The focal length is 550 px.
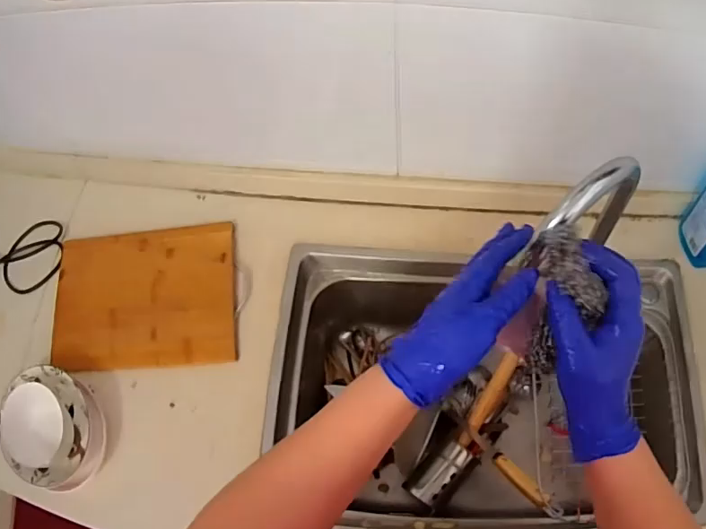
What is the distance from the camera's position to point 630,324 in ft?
1.17

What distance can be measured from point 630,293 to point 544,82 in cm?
37.8

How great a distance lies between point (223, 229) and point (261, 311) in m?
0.15

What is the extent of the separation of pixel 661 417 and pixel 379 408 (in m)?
0.57

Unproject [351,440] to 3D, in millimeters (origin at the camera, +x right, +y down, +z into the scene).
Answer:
(-5, 120, 365)

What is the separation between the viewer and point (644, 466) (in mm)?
356

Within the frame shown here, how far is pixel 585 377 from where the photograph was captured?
0.37m

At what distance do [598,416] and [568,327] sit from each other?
0.07m

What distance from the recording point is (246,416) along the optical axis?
0.76 metres

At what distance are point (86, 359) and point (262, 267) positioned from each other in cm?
33.5

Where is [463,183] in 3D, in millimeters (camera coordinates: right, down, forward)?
(174, -128, 852)

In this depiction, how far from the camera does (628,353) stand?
356mm

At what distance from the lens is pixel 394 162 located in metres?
0.82

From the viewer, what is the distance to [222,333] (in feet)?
2.65

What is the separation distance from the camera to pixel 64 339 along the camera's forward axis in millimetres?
822

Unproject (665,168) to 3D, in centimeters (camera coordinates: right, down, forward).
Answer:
(47.9, -13.9, 74.6)

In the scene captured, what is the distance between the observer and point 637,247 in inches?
34.24
